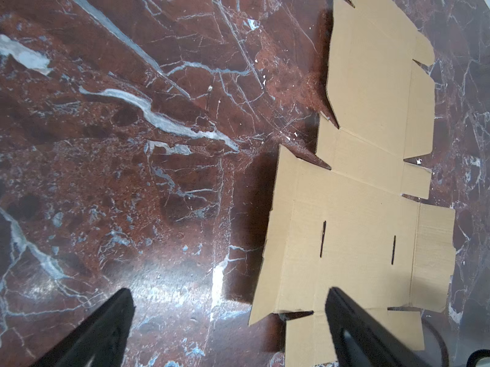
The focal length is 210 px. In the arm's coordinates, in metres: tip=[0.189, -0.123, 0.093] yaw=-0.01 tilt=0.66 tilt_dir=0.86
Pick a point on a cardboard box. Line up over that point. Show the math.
Cardboard box: pixel (353, 237)
Where the gripper would land: (183, 249)
Offset right in the image ≈ 0.212 m
Offset up in the image ≈ -0.013 m, ignoring height (the point only appears above the landing spot because of the viewpoint)
Image right, in the arm's axes = (cos(yaw), sin(yaw)) = (cos(-0.01), sin(-0.01)) = (1.000, -0.010)
Image up, in the arm's axes = (-sin(yaw), cos(yaw)) = (0.010, 1.000)
Move = offset right × image right + offset up × image up = 0.212 × (1.000, -0.010) + (-0.013) × (0.010, 1.000) = (0.212, -0.015) m
Goal = tip + move = (0.189, -0.123) + (0.212, -0.015) = (0.401, -0.138) m
Distance to move = √(0.212² + (-0.015)²) = 0.213 m
Lined up before moving (within 0.02 m)? 0.213 ≥ 0.02, so no
